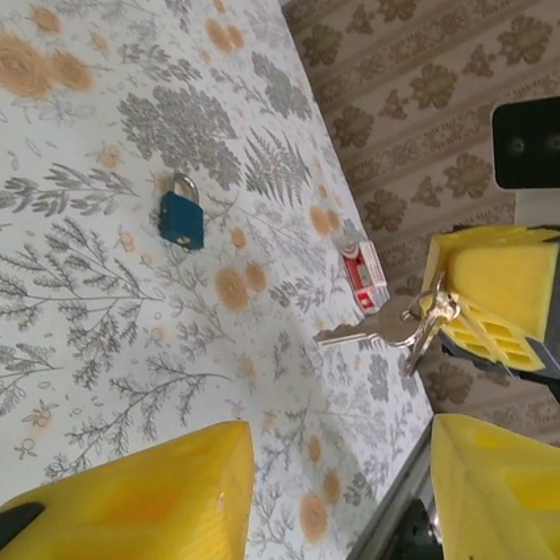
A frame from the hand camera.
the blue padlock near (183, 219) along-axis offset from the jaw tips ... 29.9 cm
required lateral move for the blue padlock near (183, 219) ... left
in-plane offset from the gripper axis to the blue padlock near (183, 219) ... 11.9 cm to the left; 7.6 cm down
